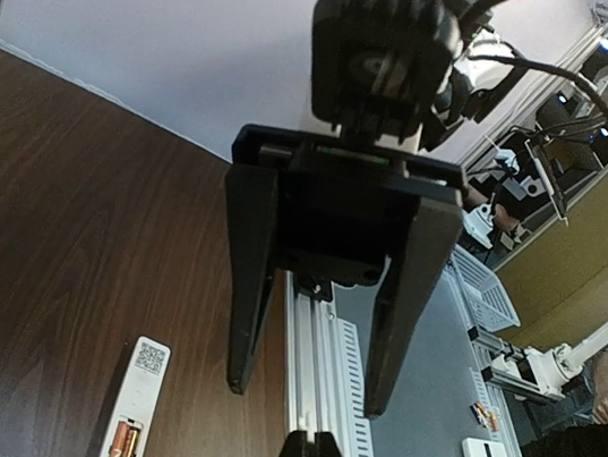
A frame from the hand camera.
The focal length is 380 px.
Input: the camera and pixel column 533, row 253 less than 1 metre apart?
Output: nope
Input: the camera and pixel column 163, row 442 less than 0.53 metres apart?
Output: yep
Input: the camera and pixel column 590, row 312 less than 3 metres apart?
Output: yep
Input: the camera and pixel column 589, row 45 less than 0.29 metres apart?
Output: nope
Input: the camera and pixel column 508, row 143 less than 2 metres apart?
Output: yep
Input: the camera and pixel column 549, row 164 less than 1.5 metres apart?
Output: yep
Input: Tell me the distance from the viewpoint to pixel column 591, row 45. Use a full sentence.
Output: Pixel column 591, row 45 appears at a camera distance of 0.573 metres.
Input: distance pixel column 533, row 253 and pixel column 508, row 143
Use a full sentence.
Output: Measured in 3D, the distance from pixel column 533, row 253 to pixel column 508, row 143 is 2.316 metres.
